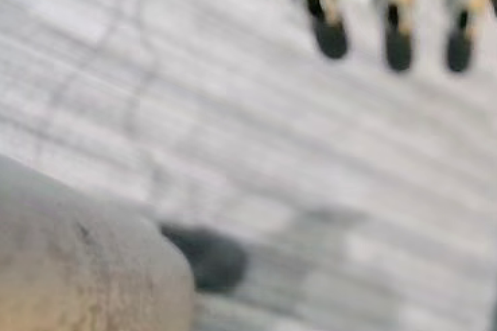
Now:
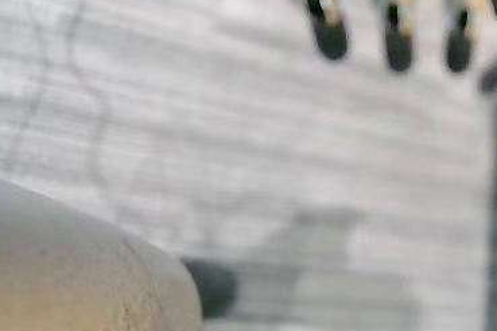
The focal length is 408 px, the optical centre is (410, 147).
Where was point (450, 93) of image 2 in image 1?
[493, 125]
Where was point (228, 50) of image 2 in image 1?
[290, 39]
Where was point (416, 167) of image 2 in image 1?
[445, 190]
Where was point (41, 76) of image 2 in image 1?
[116, 27]
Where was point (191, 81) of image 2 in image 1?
[250, 61]
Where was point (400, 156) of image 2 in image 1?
[431, 176]
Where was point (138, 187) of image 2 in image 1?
[177, 150]
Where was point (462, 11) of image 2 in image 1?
on the gripper
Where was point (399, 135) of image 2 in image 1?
[434, 154]
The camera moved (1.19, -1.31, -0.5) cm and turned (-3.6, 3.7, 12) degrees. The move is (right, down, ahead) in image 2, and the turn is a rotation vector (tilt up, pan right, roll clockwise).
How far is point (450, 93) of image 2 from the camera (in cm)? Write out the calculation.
Match in image 1: (493, 125)
Lens distortion: small
With the camera's turn undone = (493, 125) rotated by (3.6, -3.7, -12) degrees = (458, 86)
Parallax in x = 458 − 450 = 8 px, too small to triangulate
Estimated depth ≈ 72.6 cm
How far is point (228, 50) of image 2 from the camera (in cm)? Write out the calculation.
Match in image 1: (290, 39)
Lens distortion: small
With the camera's turn undone = (290, 39) rotated by (3.6, -3.7, -12) degrees = (235, 40)
Parallax in y = 40 − 50 = -10 px
Pixels from centre = 40 − 147 = -107 px
Depth = (focal length × move down − pixels from centre × move ahead) / parallax = (408 × (-1.31) − (-107) × (-0.5)) / (-10) = (-534.48 − 53.5) / (-10) = -587.98 / (-10) = 58.8 cm
